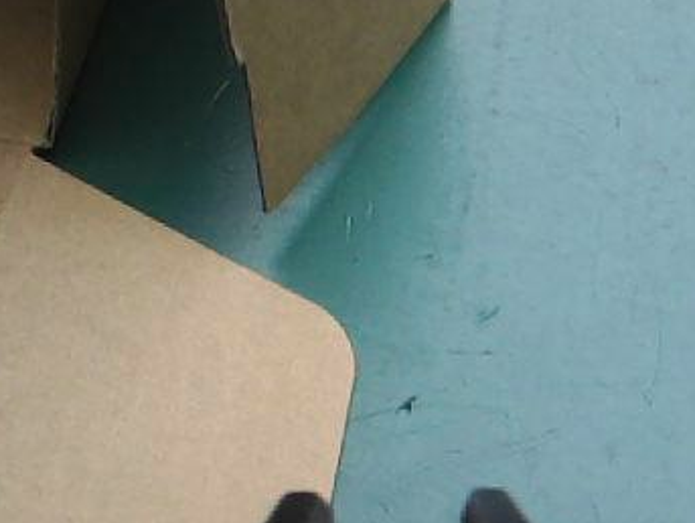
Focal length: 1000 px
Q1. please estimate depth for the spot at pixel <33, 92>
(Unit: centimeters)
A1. Seen from the camera, the spot at pixel <33, 92> lies at a depth of 28.8 centimetres.

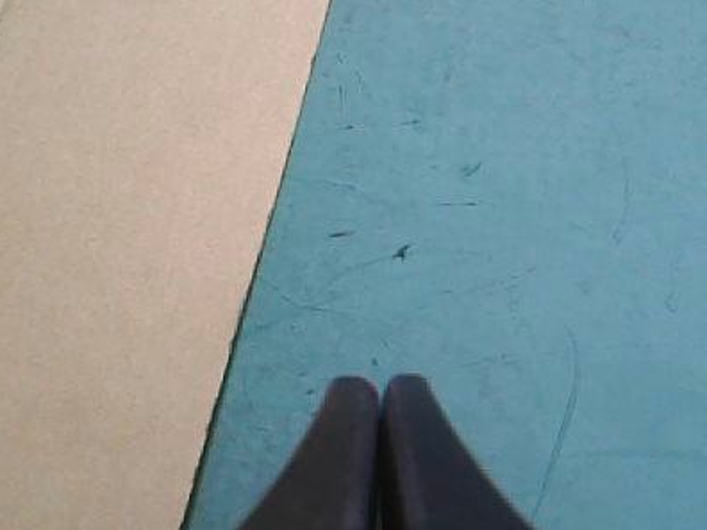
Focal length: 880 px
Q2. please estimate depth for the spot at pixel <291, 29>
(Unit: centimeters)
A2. Seen from the camera, the spot at pixel <291, 29> lies at a depth of 27.1 centimetres.

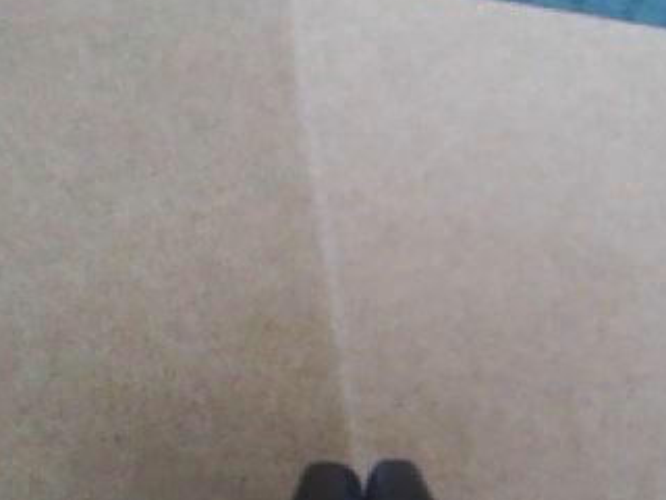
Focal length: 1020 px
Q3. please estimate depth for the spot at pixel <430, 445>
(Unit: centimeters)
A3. Seen from the camera, the spot at pixel <430, 445> lies at a depth of 17.4 centimetres.

